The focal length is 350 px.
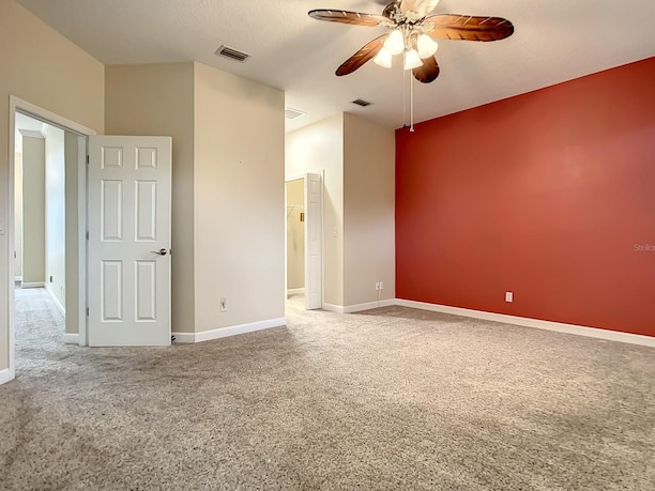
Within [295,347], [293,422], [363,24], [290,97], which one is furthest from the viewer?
[290,97]

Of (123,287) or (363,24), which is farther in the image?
(123,287)

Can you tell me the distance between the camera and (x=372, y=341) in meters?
3.59

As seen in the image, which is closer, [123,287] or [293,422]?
[293,422]

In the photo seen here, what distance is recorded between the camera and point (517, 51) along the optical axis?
3.33 meters

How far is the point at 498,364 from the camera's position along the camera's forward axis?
2.92m

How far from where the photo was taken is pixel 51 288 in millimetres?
6107

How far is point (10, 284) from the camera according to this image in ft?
8.68

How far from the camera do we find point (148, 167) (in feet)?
11.3

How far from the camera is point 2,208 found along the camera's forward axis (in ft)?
8.47

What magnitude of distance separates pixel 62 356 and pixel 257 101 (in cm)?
321

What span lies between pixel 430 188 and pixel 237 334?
346cm

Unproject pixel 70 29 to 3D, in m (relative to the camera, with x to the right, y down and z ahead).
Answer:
(-2.18, -1.83, 3.01)

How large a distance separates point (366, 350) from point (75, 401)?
2.23m

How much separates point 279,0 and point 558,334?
425 centimetres

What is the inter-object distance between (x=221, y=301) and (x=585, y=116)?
4.48m

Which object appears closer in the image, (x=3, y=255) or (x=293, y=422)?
(x=293, y=422)

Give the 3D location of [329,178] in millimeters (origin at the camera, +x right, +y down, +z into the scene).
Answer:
(26, -1017, 5309)

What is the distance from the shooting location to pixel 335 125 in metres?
5.19

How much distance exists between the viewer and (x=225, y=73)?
3815 millimetres

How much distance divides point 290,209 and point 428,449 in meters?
5.41

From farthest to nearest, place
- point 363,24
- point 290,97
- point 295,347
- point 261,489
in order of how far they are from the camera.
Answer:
point 290,97
point 295,347
point 363,24
point 261,489

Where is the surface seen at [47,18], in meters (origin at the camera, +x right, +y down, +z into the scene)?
(-2.25, -1.82, 2.86)
